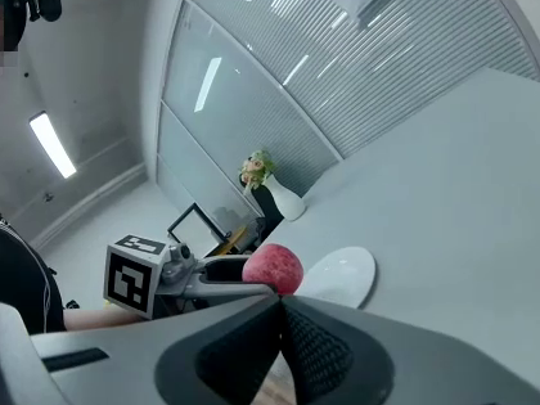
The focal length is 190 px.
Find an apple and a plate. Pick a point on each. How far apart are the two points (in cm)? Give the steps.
Apple: at (275, 268), depth ≈ 20.7 cm
Plate: at (341, 275), depth ≈ 29.0 cm
Offset in the image plane ≈ 10.8 cm
Depth offset = 29.0 - 20.7 = 8.3 cm
Straight-line distance = √(offset in the image plane² + depth offset²) = √(10.8² + 8.3²) = 13.6 cm
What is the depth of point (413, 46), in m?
0.610
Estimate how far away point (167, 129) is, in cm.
211.6
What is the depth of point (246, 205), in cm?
207.6
